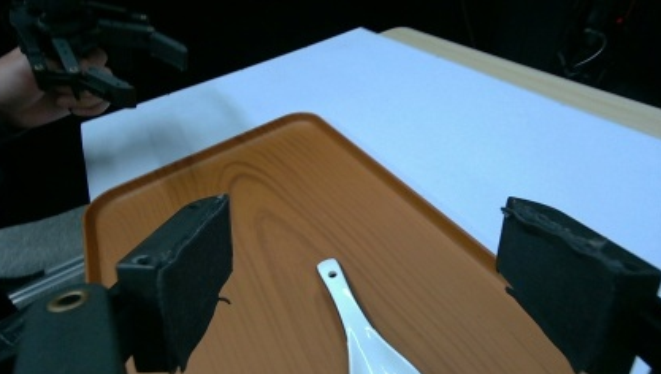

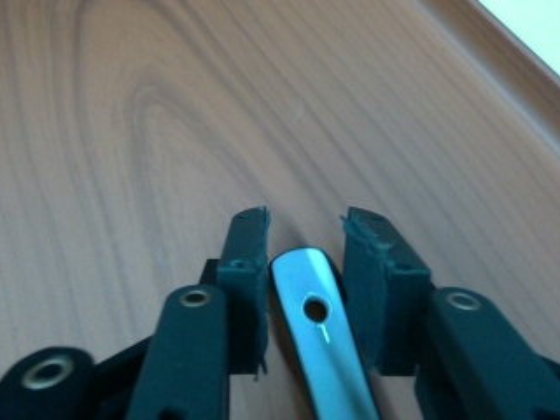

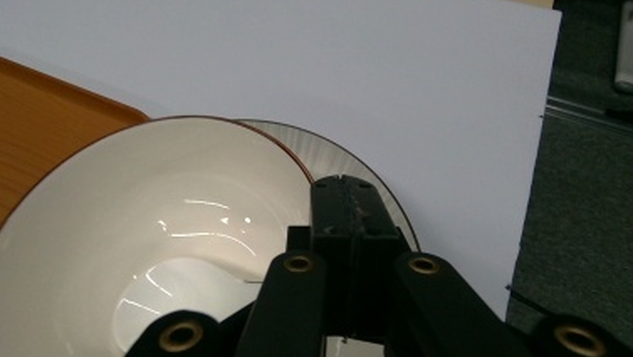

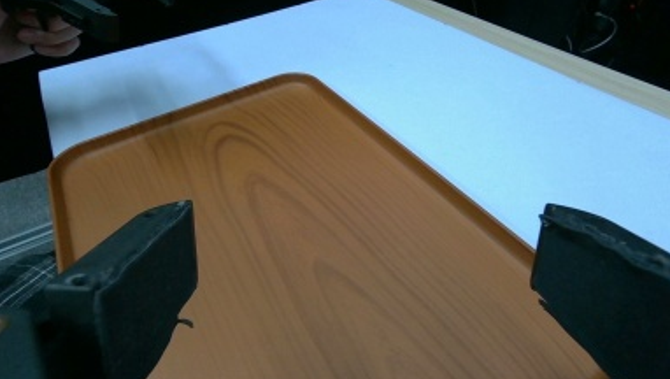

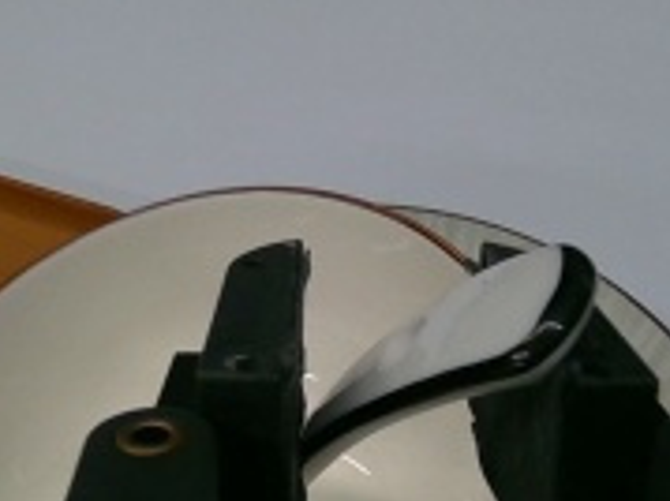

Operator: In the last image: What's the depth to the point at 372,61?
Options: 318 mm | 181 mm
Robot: 318 mm
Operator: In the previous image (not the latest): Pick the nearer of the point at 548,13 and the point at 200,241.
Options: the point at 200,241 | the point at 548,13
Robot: the point at 200,241
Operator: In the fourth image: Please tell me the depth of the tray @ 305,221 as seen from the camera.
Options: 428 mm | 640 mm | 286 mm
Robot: 286 mm
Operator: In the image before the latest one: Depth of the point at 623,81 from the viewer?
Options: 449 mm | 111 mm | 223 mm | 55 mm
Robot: 449 mm
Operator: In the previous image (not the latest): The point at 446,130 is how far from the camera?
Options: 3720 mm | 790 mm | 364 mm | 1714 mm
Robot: 364 mm
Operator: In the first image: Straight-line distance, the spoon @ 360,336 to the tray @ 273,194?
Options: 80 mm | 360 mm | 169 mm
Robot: 169 mm
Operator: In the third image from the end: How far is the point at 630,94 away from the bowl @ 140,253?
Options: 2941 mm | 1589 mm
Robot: 1589 mm
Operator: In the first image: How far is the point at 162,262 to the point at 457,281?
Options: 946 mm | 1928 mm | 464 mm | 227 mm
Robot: 227 mm
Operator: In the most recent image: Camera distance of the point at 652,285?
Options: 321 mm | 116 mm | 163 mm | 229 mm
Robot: 229 mm
